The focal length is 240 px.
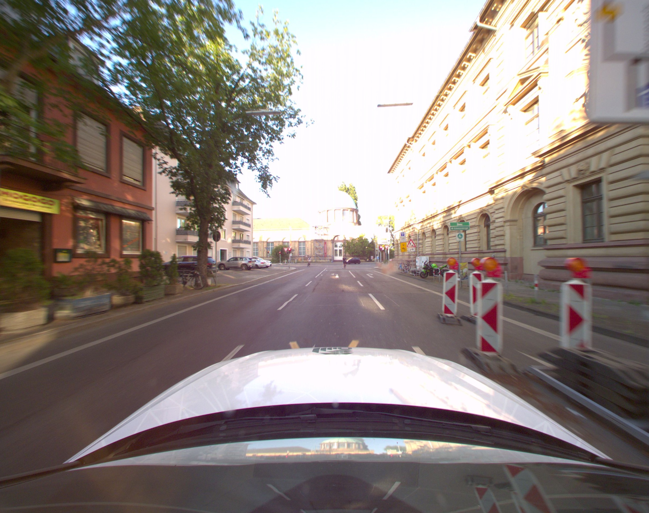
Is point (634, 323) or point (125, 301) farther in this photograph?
point (125, 301)

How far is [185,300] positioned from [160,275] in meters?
1.49

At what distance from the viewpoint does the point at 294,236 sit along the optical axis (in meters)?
73.7

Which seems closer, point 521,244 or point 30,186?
point 30,186

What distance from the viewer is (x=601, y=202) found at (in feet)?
27.1

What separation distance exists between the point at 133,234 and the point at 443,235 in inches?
943

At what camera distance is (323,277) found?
61.9 feet

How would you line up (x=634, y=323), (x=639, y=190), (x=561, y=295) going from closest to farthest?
(x=561, y=295) < (x=634, y=323) < (x=639, y=190)

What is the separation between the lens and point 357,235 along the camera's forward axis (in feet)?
235

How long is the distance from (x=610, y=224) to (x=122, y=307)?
1569 cm

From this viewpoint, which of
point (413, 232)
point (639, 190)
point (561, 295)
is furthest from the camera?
point (413, 232)

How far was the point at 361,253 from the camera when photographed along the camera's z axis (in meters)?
71.6

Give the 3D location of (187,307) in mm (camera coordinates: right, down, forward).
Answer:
(-4868, 1782, 8330)

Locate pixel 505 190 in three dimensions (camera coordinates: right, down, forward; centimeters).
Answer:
(1025, -367, 1410)

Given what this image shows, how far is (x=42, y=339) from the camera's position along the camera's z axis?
501cm

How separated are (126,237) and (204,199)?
450cm

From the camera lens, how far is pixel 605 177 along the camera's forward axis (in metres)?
7.93

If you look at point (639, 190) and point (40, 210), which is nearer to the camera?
point (639, 190)

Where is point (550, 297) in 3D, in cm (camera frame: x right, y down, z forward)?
(755, 144, 826)

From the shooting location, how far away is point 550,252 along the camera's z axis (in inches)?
393

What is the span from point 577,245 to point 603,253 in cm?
90

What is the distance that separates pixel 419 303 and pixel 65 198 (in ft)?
44.3

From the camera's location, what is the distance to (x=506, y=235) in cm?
1416
